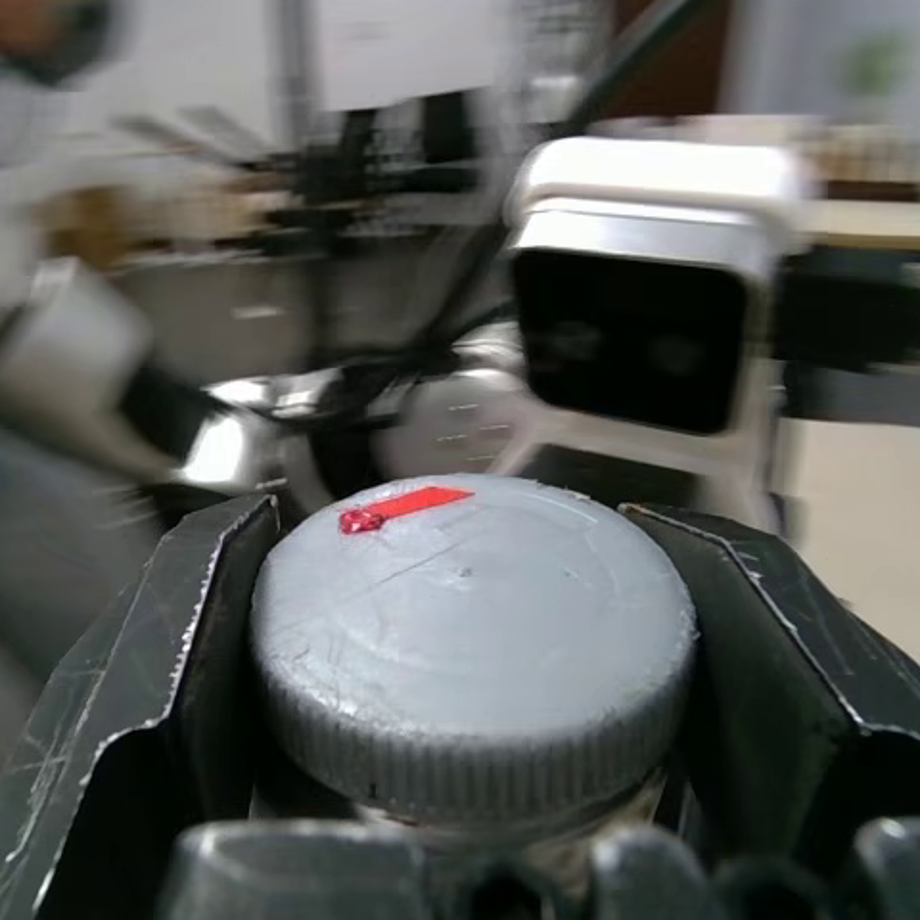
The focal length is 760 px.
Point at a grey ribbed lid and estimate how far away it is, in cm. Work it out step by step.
Pixel: (478, 660)
Edges: (253, 647), (690, 647)
Apparent span = 690 - 253 = 437 px
True span ≈ 4.0 cm
Depth = focal length × true span / apparent span = 760 × 4.0 / 437 = 7.0 cm
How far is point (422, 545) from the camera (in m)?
0.083
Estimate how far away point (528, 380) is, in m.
0.149
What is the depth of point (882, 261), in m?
0.114
